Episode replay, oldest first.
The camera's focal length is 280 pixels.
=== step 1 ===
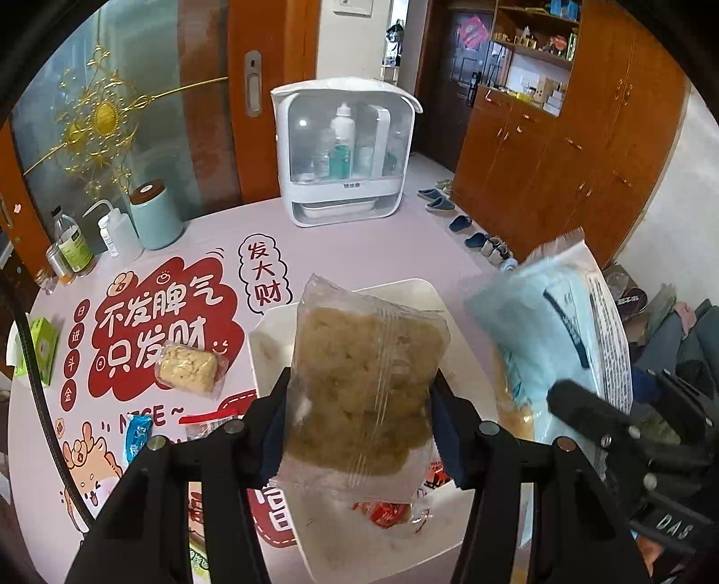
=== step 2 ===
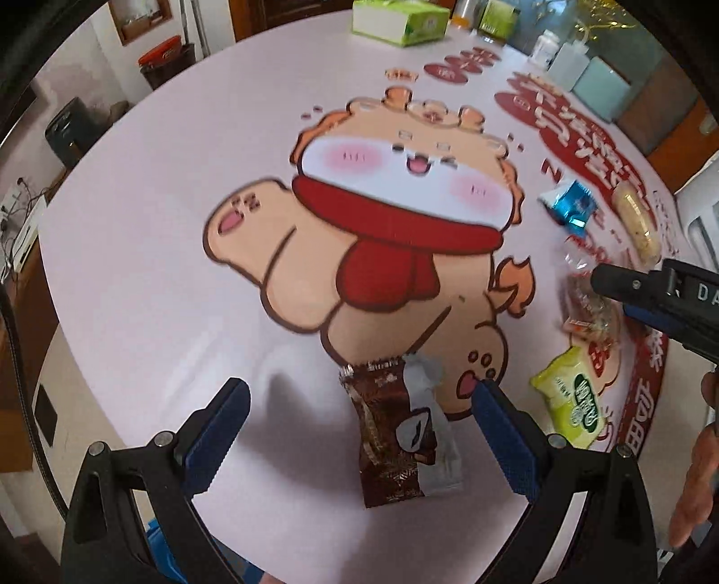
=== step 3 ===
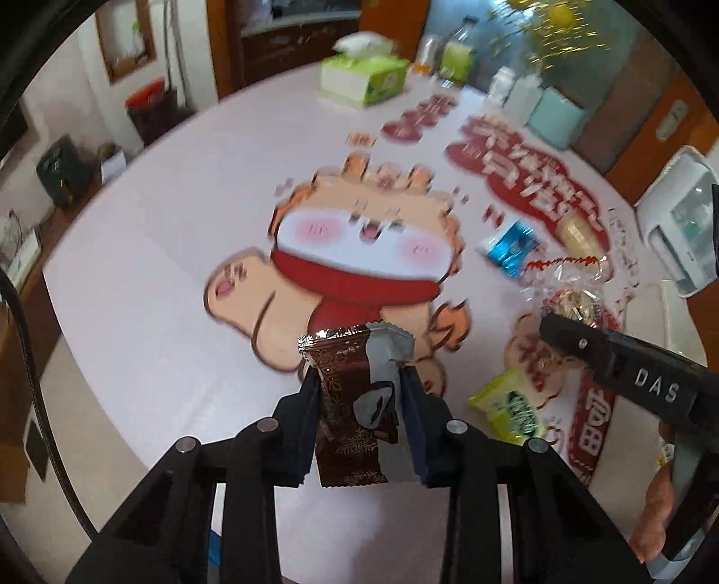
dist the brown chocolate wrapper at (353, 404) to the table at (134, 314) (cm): 21.2
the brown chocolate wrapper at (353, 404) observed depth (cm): 10.7
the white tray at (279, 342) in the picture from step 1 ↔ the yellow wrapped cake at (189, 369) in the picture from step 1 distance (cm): 13.4
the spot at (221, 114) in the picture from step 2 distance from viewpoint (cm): 18.8
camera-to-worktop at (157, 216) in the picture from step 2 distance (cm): 15.5
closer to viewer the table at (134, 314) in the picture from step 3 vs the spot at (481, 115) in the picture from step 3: table at (134, 314) in the picture from step 3
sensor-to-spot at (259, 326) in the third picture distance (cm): 19.8
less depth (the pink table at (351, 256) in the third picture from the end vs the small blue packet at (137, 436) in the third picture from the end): small blue packet
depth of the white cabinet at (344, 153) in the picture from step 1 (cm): 47.9
